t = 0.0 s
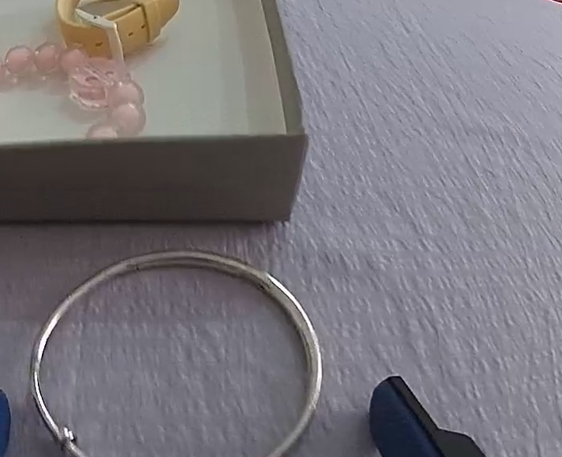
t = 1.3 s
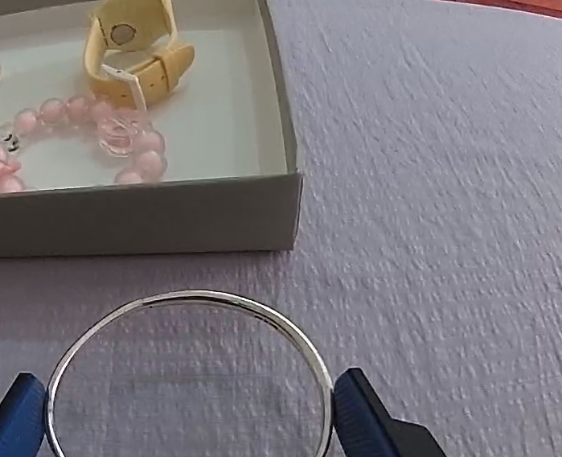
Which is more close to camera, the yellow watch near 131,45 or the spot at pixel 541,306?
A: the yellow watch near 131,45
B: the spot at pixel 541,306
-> B
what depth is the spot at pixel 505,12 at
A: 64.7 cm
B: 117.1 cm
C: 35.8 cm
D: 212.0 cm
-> C
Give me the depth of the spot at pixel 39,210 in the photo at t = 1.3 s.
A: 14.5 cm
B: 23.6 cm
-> A
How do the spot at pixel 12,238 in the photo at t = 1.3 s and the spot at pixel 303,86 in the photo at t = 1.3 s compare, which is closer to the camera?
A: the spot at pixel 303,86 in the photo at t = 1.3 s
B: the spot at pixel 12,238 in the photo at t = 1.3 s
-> B
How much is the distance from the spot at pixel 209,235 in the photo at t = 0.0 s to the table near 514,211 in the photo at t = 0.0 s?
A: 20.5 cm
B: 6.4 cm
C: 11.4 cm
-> C
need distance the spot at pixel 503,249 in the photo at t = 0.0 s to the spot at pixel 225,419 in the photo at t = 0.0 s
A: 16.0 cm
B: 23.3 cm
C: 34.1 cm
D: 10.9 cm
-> D
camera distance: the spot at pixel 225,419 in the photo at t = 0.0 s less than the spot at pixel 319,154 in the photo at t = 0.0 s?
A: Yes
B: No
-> A
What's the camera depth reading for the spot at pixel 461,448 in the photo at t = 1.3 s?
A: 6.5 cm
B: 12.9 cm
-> B
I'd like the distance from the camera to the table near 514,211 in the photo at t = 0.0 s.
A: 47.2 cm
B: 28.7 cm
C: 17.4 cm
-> C
